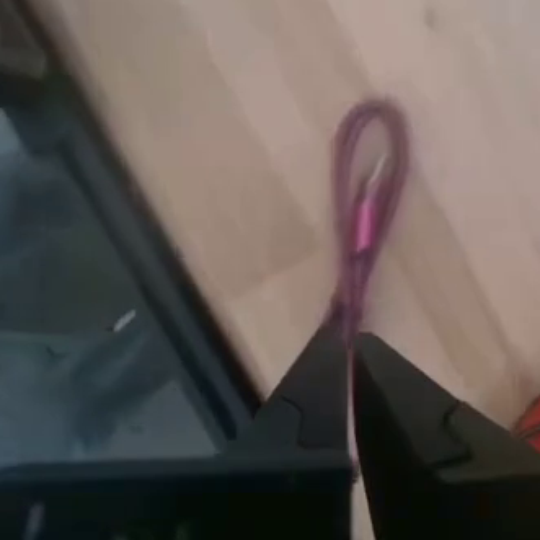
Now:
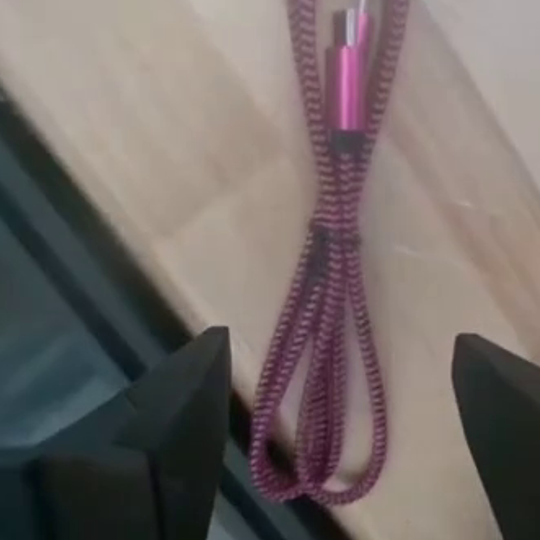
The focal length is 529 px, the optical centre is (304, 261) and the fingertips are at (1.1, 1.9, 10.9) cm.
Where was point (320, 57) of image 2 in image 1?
[349, 201]
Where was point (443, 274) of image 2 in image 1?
[417, 340]
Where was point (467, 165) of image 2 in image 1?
[439, 275]
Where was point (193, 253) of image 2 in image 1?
[251, 309]
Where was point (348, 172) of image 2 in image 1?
[360, 271]
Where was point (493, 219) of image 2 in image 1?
[453, 309]
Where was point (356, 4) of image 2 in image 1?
[373, 173]
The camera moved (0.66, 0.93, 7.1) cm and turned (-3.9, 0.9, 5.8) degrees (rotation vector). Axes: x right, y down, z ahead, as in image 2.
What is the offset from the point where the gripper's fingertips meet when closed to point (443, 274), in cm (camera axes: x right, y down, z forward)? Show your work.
In image 1: (417, 340)
Lens distortion: small
Corrected for the turn = (417, 340) rotated by (3.9, -0.9, -5.8) degrees = (413, 292)
Disparity in x = 413 - 443 = -30 px
Pixels from centre = 413 - 304 = 109 px
Depth = (focal length * move right - pixels from centre * move ahead) / disparity = (529 * 0.66 - 109 * 7.1) / (-30) = (349.14 - 773.9) / (-30) = -424.76 / (-30) = 14.2 cm
Right of the camera = (x - centre x) * depth / focal length = (443 - 304) * 14.2 / 529 = 3.7 cm
Down from the camera = (y - centre y) * depth / focal length = (274 - 261) * 14.2 / 529 = 0.3 cm
Offset = (right, down, depth) - fingertips = (3.7, 0.3, 14.2) - (1.1, 1.9, 10.9) = (2.6, -1.6, 3.3) cm
Between the fingers? no
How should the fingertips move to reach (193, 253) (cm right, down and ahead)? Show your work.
In image 1: (251, 309)
Lens distortion: small
Corrected for the turn = (251, 309) rotated by (3.9, -0.9, -5.8) degrees = (246, 278)
Disparity in x = 246 - 193 = 53 px
Pixels from centre = 246 - 304 = -58 px
Depth = (focal length * move right - pixels from centre * move ahead) / disparity = (529 * 0.66 - (-58) * 7.1) / 53 = (349.14 - (-411.8)) / 53 = 760.94 / 53 = 14.4 cm
Right of the camera = (x - centre x) * depth / focal length = (193 - 304) * 14.4 / 529 = -3.0 cm
Down from the camera = (y - centre y) * depth / focal length = (253 - 261) * 14.4 / 529 = -0.2 cm
Offset = (right, down, depth) - fingertips = (-3.0, -0.2, 14.4) - (1.1, 1.9, 10.9) = (-4.1, -2.1, 3.5) cm
Between the fingers? no
